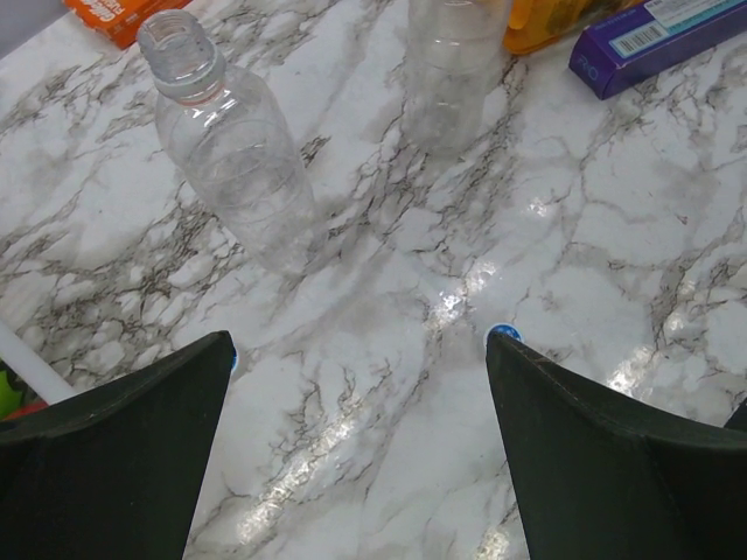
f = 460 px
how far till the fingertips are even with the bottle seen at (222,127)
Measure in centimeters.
11.4
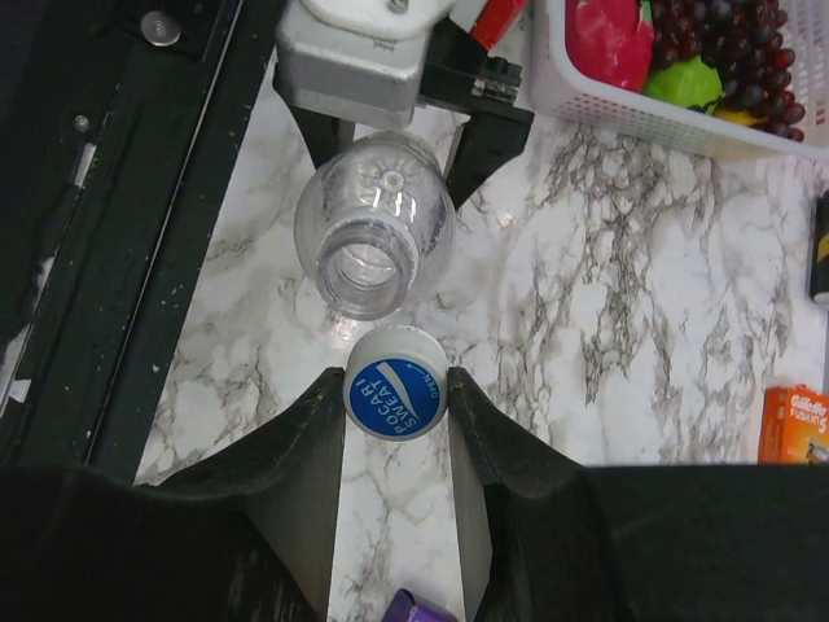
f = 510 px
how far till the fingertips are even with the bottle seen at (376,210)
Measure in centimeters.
4.2
